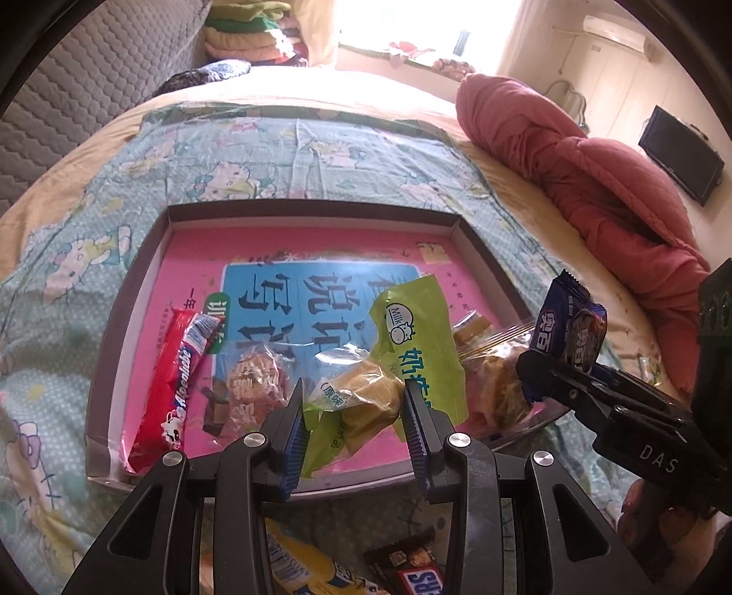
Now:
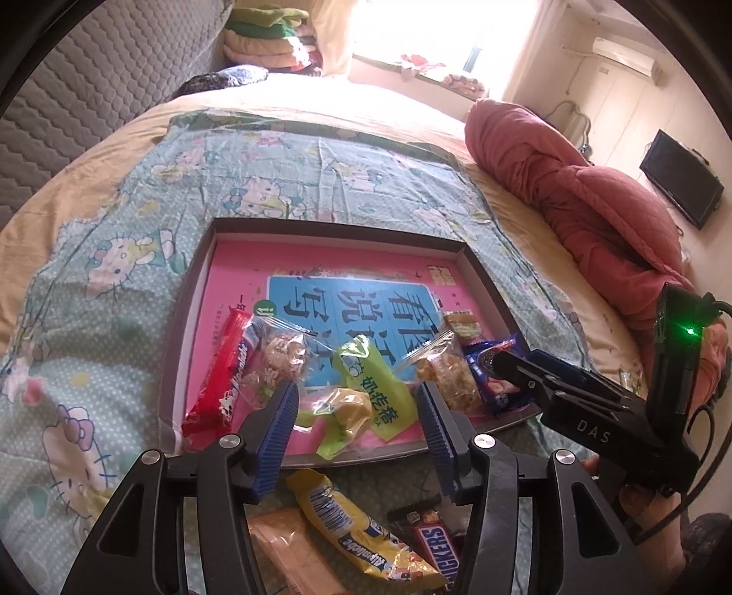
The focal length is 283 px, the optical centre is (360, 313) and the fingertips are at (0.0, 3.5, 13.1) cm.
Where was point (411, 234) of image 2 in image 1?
[397, 207]
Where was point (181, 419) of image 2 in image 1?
[120, 435]
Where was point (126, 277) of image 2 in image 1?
[78, 279]
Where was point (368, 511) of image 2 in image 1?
[336, 553]
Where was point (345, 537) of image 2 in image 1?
[301, 589]
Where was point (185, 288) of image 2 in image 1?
[126, 285]
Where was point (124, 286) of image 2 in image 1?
[75, 289]
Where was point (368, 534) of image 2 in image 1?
[334, 585]
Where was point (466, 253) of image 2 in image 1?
[463, 227]
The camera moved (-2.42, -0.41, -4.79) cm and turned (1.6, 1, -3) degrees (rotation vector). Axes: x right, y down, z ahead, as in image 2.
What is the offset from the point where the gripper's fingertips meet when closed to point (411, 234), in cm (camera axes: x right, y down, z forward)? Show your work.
In image 1: (397, 207)
Lens distortion: too large to triangulate
Depth by eye ≈ 31.4 cm
Right of the camera ≈ 5.9 cm
Down from the camera ≈ -9.2 cm
Offset = (right, down, depth) - fingertips = (5.9, -9.2, 31.4) - (0.0, 3.5, 13.1) = (5.9, -12.7, 18.3) cm
Between the fingers? no
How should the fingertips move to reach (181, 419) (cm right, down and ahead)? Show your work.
In image 1: (120, 435)
Lens distortion: too large to triangulate
Depth by eye ≈ 14.7 cm
Right of the camera ≈ -11.6 cm
Down from the camera ≈ 6.8 cm
Offset = (right, down, depth) - fingertips = (-11.6, 6.8, 14.7) - (0.0, 3.5, 13.1) = (-11.6, 3.3, 1.6) cm
Between the fingers? no
